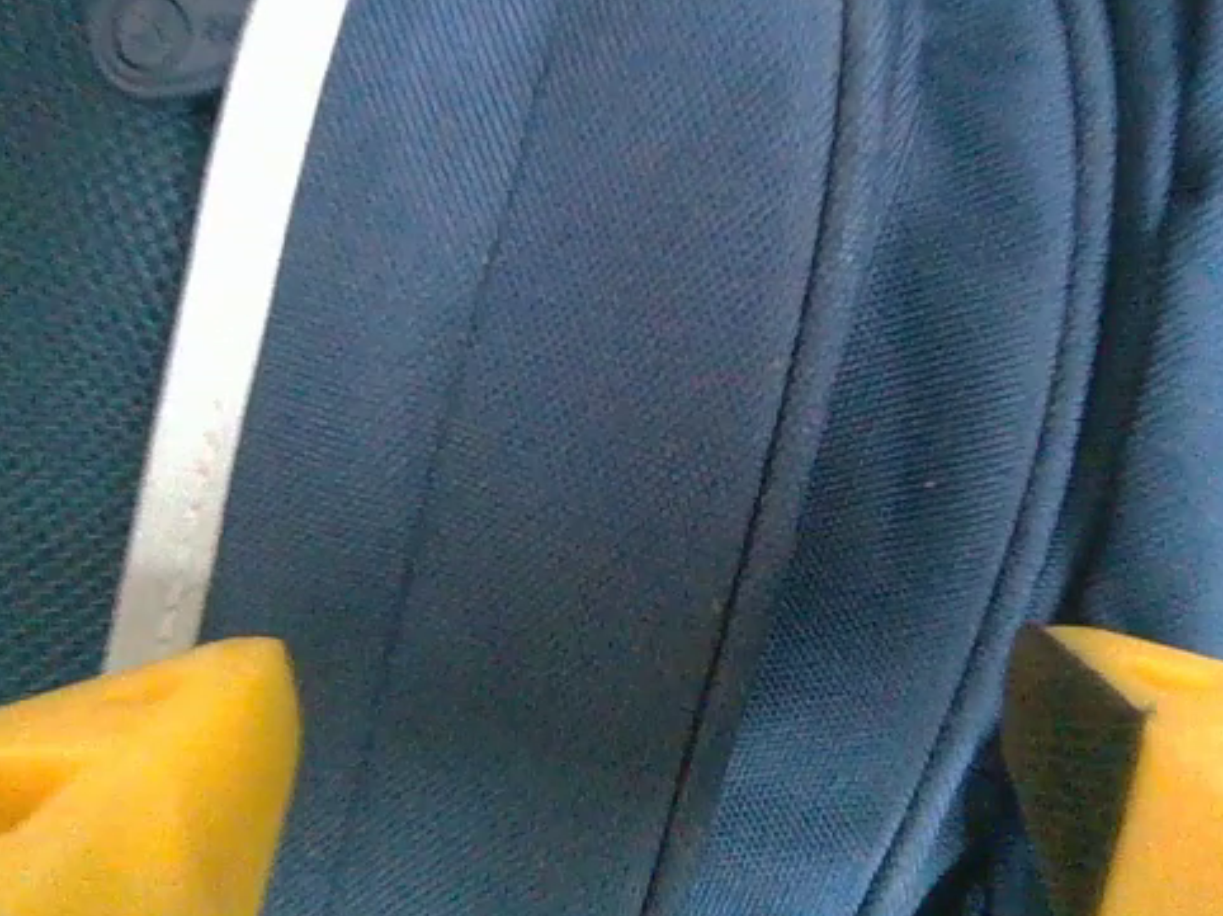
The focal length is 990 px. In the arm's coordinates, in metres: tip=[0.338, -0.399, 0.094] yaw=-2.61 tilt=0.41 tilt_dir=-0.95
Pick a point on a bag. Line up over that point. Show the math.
Bag: pixel (734, 275)
Going straight down, the gripper lands at: (659, 646)
Gap right in the image ≈ 0.008 m
Gap up in the image ≈ 0.038 m
Image right, in the arm's axes = (cos(yaw), sin(yaw)) = (cos(-2.61), sin(-2.61)) = (-0.862, -0.507)
Image up, in the arm's axes = (-sin(yaw), cos(yaw)) = (0.507, -0.862)
Move = gap right × image right + gap up × image up = 0.008 × (-0.862, -0.507) + 0.038 × (0.507, -0.862) = (0.012, -0.037) m
Goal = tip + move = (0.338, -0.399) + (0.012, -0.037) = (0.350, -0.436) m
Length of the move = √(0.012² + (-0.037)²) = 0.039 m
Lined up to begin with (within 0.02 m)? 0.039 ≥ 0.02, so no
